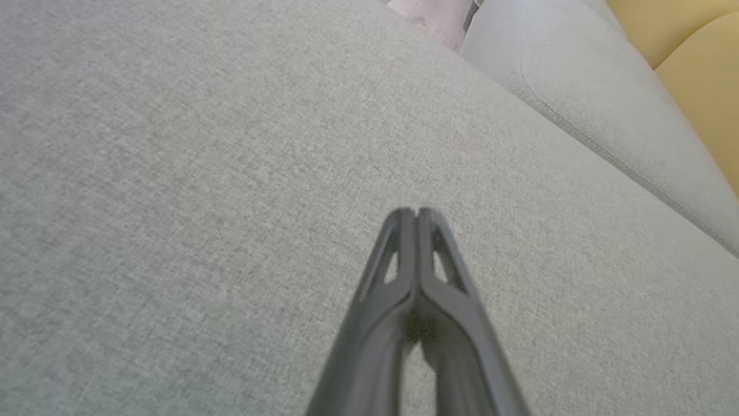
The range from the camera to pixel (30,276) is 14.0cm.
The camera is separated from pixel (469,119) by 32.0cm.
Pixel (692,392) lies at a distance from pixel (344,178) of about 22.5cm.
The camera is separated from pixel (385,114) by 26.9cm.
